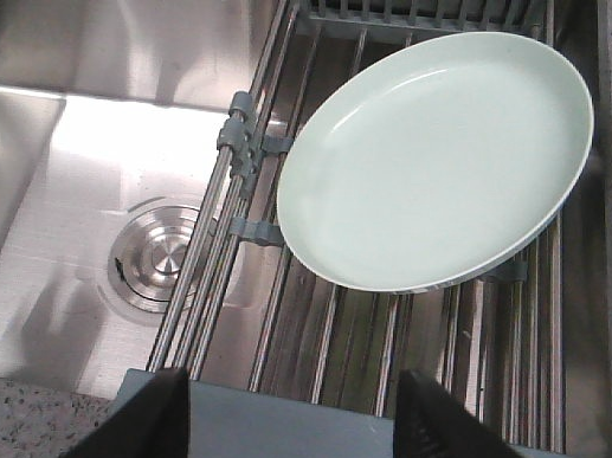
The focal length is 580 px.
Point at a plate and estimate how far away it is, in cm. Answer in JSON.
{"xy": [436, 160], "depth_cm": 33.5}
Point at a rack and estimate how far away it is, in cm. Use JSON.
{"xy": [368, 444], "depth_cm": 23.3}
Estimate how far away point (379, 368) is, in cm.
32.3
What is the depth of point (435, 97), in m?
0.352
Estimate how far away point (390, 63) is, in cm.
36.2
